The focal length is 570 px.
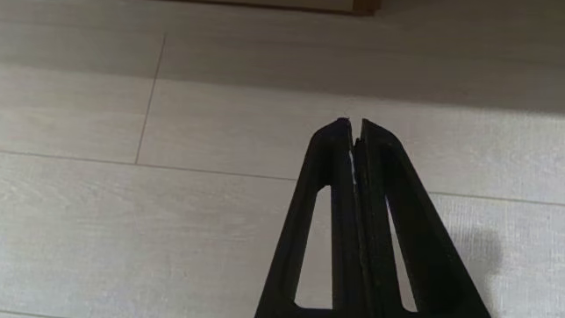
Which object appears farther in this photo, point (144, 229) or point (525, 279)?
point (144, 229)

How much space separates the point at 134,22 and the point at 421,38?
402 millimetres

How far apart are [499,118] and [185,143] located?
408mm

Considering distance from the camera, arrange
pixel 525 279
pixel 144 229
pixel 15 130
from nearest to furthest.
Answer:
pixel 525 279, pixel 144 229, pixel 15 130

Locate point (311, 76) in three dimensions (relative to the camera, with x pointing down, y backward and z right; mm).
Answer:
(-111, -768, 41)

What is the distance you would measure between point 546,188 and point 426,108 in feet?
0.587

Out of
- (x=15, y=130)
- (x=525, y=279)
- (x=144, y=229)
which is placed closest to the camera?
(x=525, y=279)

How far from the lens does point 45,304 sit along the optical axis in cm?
68.0

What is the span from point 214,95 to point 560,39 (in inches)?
18.75

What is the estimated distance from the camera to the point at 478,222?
2.242 ft

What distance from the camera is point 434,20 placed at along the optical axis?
2.578ft

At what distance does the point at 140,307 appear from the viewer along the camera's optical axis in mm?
672

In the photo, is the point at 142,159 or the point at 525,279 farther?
the point at 142,159

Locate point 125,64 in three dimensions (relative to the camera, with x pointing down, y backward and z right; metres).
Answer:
(-0.131, -0.791, -0.213)

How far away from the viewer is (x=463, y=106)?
0.739 metres

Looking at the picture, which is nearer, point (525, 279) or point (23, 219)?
point (525, 279)

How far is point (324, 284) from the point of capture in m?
0.654

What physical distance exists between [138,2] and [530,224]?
61.1 cm

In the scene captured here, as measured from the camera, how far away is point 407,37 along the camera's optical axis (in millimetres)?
780

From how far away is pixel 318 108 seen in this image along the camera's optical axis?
0.751 meters

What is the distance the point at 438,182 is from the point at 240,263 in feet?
0.862

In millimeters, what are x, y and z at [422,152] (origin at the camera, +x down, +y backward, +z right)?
(-8, -716, 178)

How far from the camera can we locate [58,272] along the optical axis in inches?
27.30
